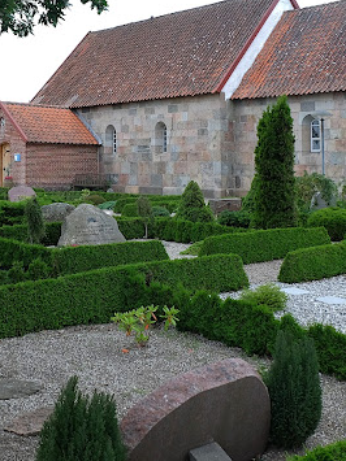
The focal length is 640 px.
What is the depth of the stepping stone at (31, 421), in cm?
444.1
